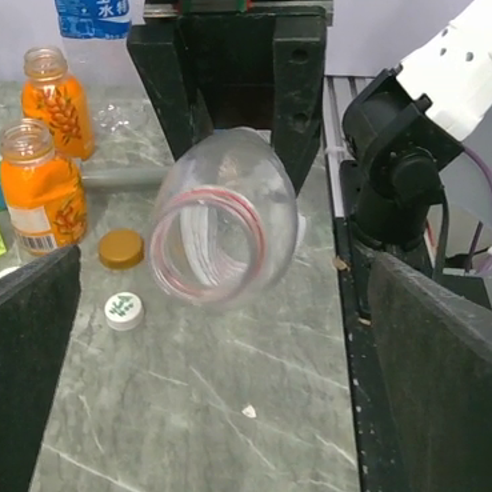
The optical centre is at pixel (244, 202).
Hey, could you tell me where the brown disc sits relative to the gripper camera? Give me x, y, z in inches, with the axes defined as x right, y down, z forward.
(-4.2, 1.7, 18.0)
